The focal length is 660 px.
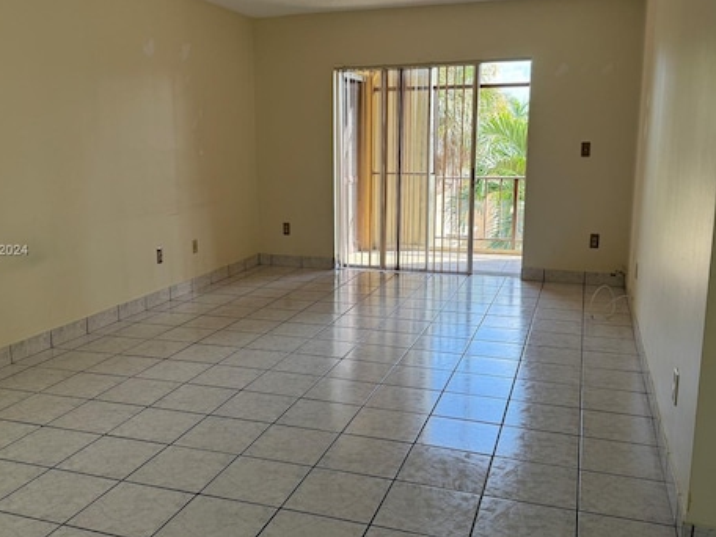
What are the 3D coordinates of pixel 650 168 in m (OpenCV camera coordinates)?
(1.74, -0.60, 3.99)

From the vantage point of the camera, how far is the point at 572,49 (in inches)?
215

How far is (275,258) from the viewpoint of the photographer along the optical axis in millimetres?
6595

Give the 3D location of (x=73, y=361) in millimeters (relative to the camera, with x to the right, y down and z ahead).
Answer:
(-1640, 537, 3745)

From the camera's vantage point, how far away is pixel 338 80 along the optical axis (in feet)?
20.1

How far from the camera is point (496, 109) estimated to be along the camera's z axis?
23.0 ft

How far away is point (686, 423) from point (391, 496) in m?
1.00

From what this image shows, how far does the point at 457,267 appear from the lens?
6295 millimetres

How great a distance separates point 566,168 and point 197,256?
3.22m

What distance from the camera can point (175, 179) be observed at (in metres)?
5.13

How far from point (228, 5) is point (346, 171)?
1.87 meters

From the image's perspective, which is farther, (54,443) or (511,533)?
(54,443)

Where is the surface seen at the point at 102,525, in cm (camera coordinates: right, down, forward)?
(-84, 85, 217)

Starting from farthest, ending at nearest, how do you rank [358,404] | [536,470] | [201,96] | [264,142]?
[264,142], [201,96], [358,404], [536,470]

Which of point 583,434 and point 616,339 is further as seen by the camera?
point 616,339

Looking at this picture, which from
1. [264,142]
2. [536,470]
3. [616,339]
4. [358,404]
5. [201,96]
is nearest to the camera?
[536,470]

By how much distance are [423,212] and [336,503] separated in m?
4.18

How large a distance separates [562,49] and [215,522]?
4.75 meters

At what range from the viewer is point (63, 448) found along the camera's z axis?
2.70m

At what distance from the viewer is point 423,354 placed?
3.91 metres

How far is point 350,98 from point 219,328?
3010 millimetres

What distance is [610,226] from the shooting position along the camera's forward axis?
222 inches

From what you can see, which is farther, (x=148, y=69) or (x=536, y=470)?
(x=148, y=69)
